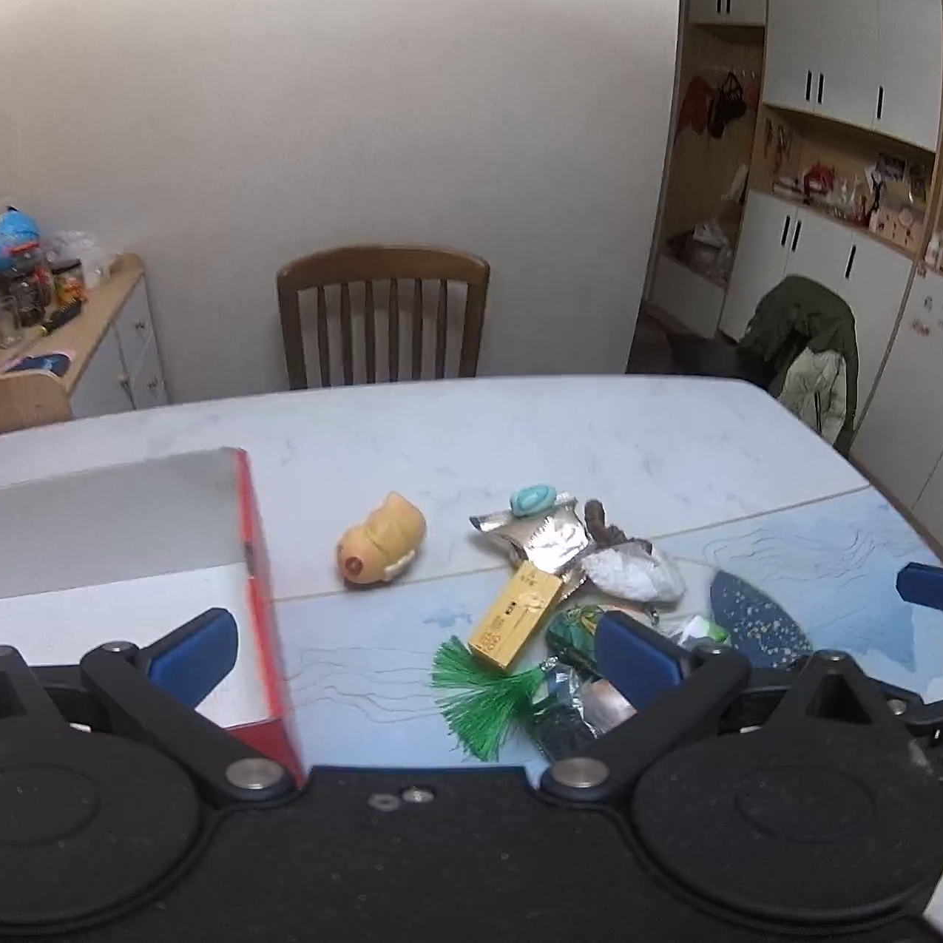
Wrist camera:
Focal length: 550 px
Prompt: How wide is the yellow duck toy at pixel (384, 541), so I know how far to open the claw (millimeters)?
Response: Maybe 49 mm.

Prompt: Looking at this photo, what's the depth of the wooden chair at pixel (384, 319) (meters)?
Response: I'd estimate 1.244 m.

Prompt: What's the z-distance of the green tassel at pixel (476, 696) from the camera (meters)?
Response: That's 0.345 m.

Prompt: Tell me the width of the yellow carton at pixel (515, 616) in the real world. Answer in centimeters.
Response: About 3.3 cm.

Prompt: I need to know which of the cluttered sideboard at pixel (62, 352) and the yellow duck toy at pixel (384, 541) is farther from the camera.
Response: Looks like the cluttered sideboard.

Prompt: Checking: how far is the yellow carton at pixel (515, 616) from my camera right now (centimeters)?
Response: Roughly 35.4 cm.

